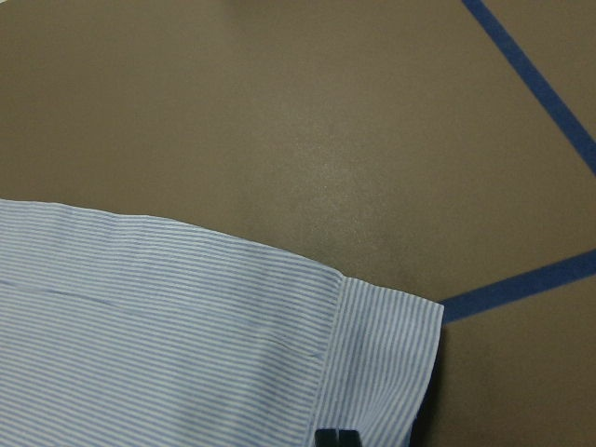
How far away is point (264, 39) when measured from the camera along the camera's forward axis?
11.52 inches

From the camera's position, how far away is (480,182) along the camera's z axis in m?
0.209

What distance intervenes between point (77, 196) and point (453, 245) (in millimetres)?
221

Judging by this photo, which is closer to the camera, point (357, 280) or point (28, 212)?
point (357, 280)

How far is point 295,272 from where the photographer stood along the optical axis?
208 mm

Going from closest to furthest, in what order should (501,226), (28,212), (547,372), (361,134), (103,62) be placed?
1. (547,372)
2. (501,226)
3. (361,134)
4. (28,212)
5. (103,62)

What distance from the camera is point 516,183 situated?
0.204m

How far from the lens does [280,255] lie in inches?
8.45

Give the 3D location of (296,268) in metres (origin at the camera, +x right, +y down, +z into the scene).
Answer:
(-0.001, 0.023, 0.209)

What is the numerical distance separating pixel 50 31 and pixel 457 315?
15.17 inches

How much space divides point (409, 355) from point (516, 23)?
200 mm

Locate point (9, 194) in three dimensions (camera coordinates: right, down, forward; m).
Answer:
(-0.190, -0.018, 0.282)

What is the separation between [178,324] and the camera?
211 millimetres

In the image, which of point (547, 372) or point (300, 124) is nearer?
point (547, 372)

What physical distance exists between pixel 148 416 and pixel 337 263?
110 mm

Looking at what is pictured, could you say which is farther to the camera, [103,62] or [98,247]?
[103,62]

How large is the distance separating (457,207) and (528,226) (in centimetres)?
3.1

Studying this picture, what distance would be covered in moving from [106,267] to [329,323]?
5.07 inches

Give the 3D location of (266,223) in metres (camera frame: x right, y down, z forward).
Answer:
(-0.017, 0.001, 0.226)

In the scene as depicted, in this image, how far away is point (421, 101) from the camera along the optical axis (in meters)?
0.239

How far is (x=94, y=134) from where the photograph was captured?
289mm

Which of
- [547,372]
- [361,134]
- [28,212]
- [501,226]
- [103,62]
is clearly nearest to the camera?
[547,372]

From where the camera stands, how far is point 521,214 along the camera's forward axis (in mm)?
197
